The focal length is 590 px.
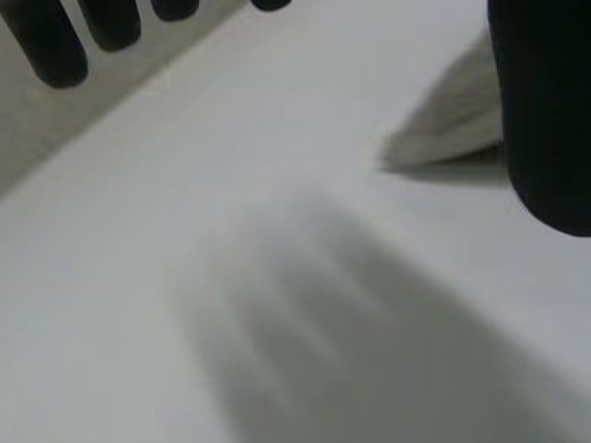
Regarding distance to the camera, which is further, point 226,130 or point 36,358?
point 226,130

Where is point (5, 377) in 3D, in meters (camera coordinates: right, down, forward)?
(-0.172, 0.092, 0.346)

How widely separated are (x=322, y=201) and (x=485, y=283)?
108 mm

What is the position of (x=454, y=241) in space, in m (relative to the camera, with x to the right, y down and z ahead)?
(0.061, 0.007, 0.232)

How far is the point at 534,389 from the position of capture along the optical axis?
0.17 meters

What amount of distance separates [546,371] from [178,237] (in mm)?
228

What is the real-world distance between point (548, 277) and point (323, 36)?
1.037 feet

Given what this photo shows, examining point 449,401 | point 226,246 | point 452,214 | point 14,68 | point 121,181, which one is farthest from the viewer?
point 14,68

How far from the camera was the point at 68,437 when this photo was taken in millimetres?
272

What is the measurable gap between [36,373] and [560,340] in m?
0.27

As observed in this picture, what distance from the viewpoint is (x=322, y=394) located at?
0.21 metres

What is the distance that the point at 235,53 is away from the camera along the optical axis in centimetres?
56.4

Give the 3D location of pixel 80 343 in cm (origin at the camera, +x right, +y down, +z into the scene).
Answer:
(-12.0, 6.7, 32.7)

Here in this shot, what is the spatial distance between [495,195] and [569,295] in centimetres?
5.8

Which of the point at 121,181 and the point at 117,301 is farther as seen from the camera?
the point at 121,181

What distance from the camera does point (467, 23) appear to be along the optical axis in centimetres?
34.9

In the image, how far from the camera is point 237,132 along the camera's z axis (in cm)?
41.7

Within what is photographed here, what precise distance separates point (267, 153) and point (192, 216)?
0.200ft

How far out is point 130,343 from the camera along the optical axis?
30.0 centimetres

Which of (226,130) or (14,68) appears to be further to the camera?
(14,68)

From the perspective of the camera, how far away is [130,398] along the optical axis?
0.879ft

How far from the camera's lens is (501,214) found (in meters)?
0.23

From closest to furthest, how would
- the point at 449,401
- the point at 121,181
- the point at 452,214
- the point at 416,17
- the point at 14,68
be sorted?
the point at 449,401, the point at 452,214, the point at 416,17, the point at 121,181, the point at 14,68
